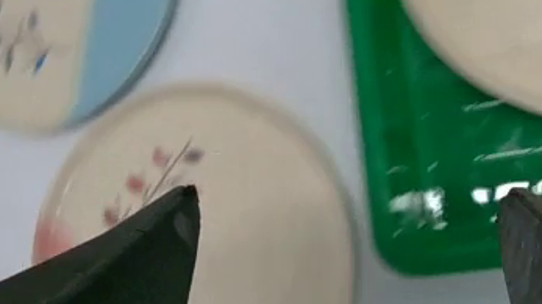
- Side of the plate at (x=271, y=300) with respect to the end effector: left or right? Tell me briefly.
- Left, no doubt.
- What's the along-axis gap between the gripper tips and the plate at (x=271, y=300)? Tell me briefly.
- 0.061 meters more.
